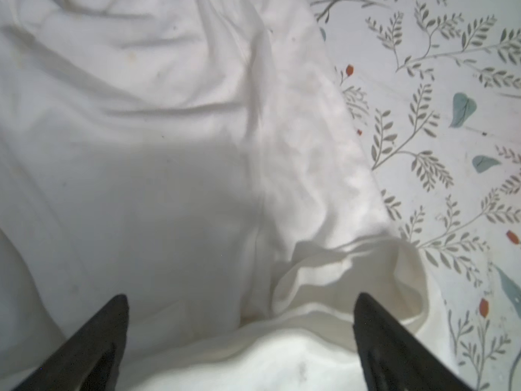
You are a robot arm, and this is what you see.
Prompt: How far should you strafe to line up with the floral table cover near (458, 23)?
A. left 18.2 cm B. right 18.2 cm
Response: B.

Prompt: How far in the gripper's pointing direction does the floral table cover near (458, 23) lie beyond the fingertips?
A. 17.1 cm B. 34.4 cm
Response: A.

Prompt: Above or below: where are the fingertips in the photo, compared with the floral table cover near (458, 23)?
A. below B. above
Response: A.

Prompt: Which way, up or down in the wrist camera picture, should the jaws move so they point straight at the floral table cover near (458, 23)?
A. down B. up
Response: B.

